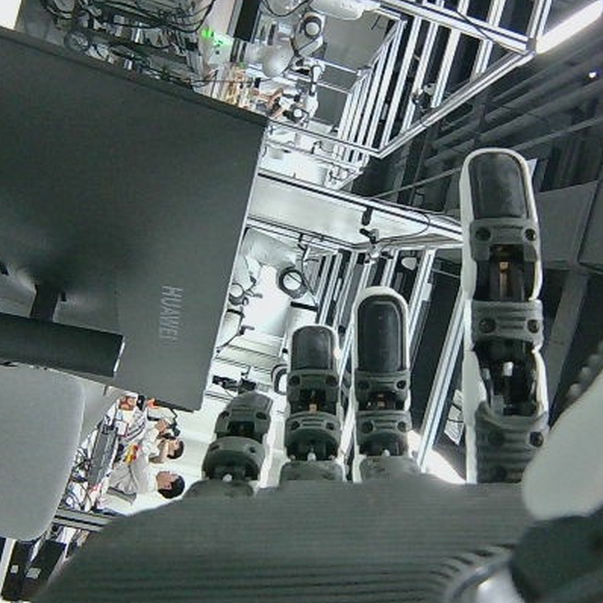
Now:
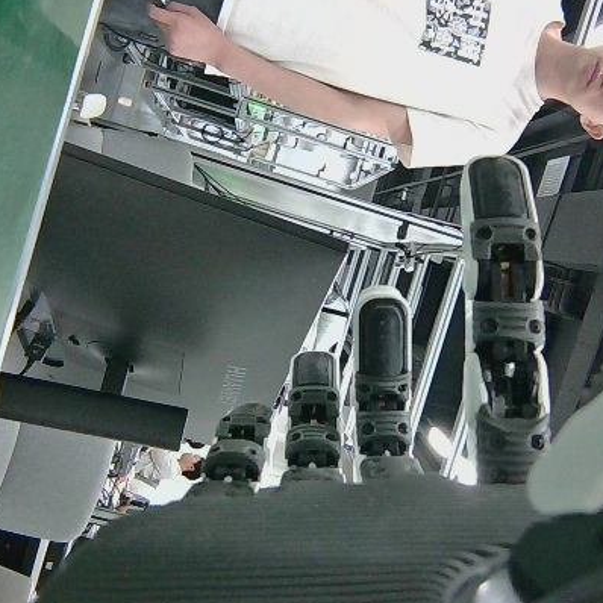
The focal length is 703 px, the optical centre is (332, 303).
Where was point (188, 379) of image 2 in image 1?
[125, 308]
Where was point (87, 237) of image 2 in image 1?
[3, 135]
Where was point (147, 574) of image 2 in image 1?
on the gripper
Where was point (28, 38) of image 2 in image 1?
out of view
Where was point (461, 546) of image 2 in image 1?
on the gripper
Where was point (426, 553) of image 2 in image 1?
on the gripper
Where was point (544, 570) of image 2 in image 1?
on the gripper
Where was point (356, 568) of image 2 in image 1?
on the gripper
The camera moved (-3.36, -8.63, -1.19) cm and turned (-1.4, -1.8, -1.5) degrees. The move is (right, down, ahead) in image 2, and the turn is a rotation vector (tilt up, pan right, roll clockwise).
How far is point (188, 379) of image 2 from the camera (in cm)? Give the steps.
Same point in image 1: (125, 308)
Lens distortion: small
Corrected for the turn = (125, 308) rotated by (1.4, 1.8, 1.5) degrees = (149, 286)
Shift in y = 286 − 379 = -93 px
Pixels from centre = 286 − 303 = -17 px
Depth = (focal length × move down − pixels from centre × move ahead) ÷ shift = (703 × (-8.63) − (-17) × (-1.19)) ÷ (-93) = (-6066.89 − 20.23) ÷ (-93) = -6087.12 ÷ (-93) = 65.5 cm
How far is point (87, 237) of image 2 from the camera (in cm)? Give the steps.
Same point in image 1: (3, 135)
Lens distortion: small
Corrected for the turn = (3, 135) rotated by (1.4, 1.8, 1.5) degrees = (32, 111)
Shift in y = 111 − 237 = -126 px
Pixels from centre = 111 − 303 = -192 px
Depth = (focal length × move down − pixels from centre × move ahead) ÷ shift = (703 × (-8.63) − (-192) × (-1.19)) ÷ (-126) = (-6066.89 − 228.48) ÷ (-126) = -6295.37 ÷ (-126) = 50.0 cm
